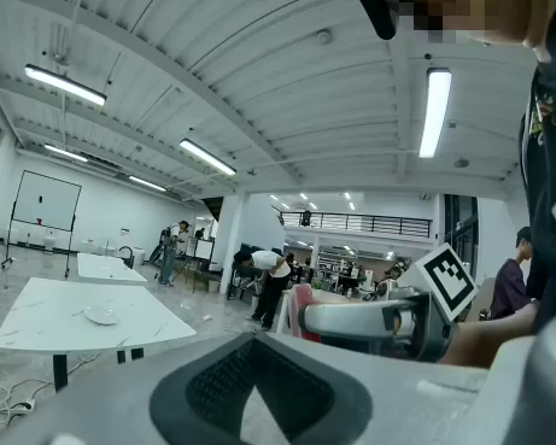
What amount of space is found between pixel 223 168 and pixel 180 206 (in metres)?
2.734

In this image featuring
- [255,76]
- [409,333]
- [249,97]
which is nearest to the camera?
[409,333]

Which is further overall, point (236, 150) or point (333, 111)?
point (236, 150)

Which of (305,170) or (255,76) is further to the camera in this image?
(305,170)

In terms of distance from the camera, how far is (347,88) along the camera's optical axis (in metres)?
1.694

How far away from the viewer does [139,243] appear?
4.480 meters

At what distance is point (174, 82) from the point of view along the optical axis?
4.983ft

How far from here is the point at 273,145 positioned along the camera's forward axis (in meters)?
2.966

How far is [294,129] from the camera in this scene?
8.236 feet

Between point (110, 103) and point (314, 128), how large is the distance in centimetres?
313.4

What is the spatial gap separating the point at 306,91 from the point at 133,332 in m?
2.461

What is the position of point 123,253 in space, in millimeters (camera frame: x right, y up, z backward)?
(-4594, -865, -4231)

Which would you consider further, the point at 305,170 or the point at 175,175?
the point at 175,175

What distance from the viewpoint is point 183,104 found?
2.099 metres

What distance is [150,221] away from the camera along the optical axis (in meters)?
4.704

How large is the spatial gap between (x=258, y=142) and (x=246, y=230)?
244.3 cm

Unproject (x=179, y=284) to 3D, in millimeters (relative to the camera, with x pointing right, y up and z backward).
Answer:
(-2424, -1509, -3901)

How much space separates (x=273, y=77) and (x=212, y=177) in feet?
9.991

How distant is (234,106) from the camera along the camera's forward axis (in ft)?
7.060

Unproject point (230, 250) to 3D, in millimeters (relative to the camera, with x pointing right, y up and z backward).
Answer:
(-1143, -675, -4287)

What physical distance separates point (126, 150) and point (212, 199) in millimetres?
2613

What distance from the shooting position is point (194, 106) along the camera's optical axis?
215.0 centimetres

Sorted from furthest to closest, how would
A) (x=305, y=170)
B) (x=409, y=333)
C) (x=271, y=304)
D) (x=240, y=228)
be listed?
(x=240, y=228), (x=305, y=170), (x=271, y=304), (x=409, y=333)
